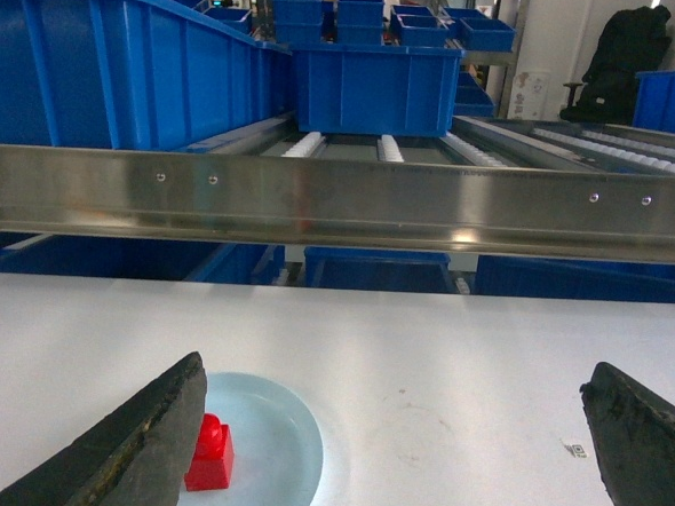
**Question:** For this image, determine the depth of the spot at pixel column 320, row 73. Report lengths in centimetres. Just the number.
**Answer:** 92.6

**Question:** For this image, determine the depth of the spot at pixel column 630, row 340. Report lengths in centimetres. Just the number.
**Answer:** 51.8

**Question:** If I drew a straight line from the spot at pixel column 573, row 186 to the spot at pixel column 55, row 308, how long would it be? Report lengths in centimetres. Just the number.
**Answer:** 60.6

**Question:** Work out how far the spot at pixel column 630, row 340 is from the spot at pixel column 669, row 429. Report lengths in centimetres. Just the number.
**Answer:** 53.7

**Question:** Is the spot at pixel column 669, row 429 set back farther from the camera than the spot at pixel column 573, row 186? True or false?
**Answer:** false

